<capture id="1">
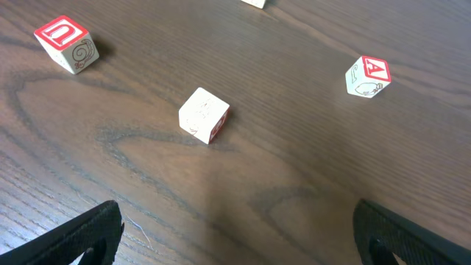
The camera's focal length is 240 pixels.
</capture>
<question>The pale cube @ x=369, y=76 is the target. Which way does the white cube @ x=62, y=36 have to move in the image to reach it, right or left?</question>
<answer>right</answer>
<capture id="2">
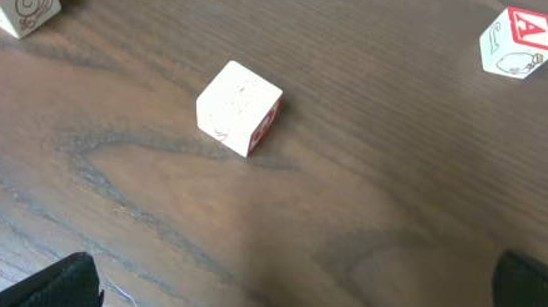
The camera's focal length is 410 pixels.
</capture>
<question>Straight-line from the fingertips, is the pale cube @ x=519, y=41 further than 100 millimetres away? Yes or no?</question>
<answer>yes</answer>
